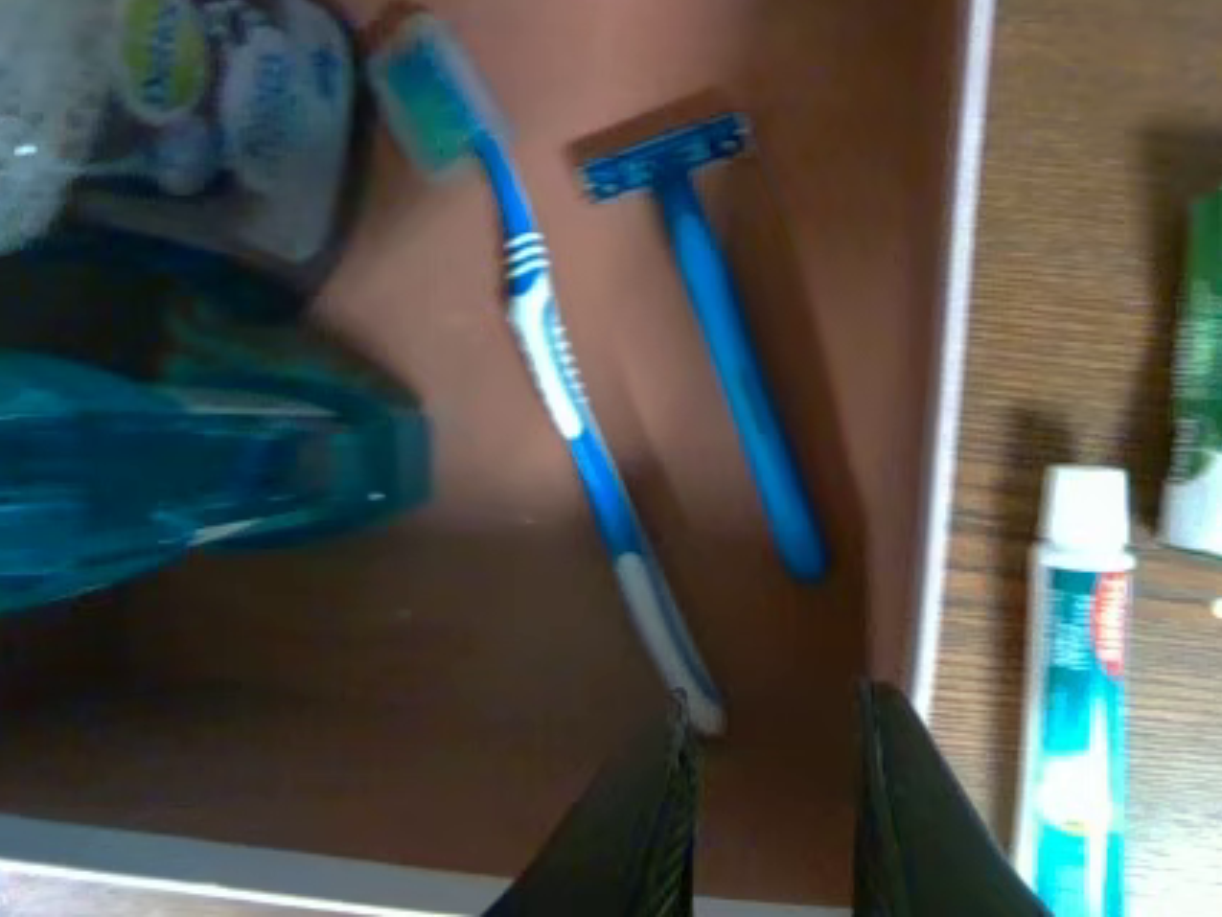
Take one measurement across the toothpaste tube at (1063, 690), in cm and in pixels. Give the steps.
Physical size ≈ 2.1 cm
Edge pixels: (1029, 690), (1123, 692)
Size in the image = √((1123 − 1029)² + (692 − 690)²) = 94 px
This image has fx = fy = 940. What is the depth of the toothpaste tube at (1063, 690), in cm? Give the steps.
Depth = focal length × physical size ÷ size in the image = 940 × 2.1 ÷ 94 = 21.0 cm
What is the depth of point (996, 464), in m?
0.24
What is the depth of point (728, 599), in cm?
23.8
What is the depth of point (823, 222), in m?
0.24
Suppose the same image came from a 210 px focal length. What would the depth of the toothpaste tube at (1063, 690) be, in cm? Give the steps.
Depth = focal length × physical size ÷ size in the image = 210 × 2.1 ÷ 94 = 4.7 cm
